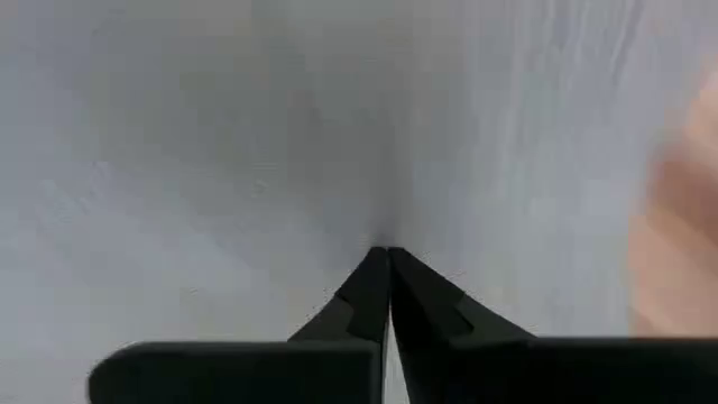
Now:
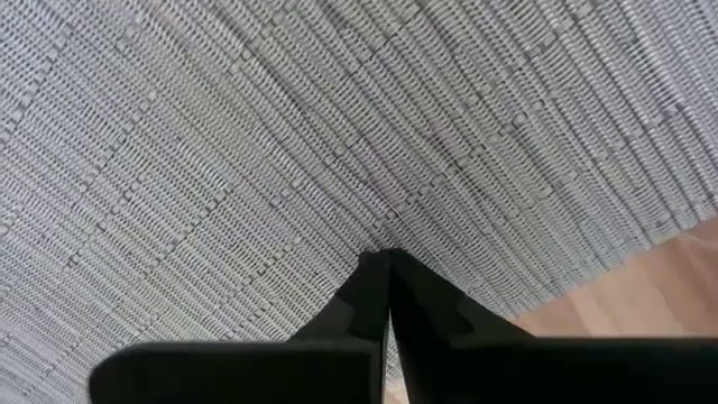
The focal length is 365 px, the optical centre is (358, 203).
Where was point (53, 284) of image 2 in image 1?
hidden
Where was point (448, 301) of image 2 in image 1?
on the gripper
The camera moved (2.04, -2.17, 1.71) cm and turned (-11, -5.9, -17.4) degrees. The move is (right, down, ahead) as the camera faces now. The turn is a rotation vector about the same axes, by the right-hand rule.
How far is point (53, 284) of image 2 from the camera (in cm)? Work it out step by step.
Match in image 1: hidden, so can't triangulate
Estimated depth ≈ 11.8 cm
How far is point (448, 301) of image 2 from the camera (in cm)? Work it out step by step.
Match in image 1: it moves with the camera, so can't triangulate
Estimated depth ≈ 7.1 cm
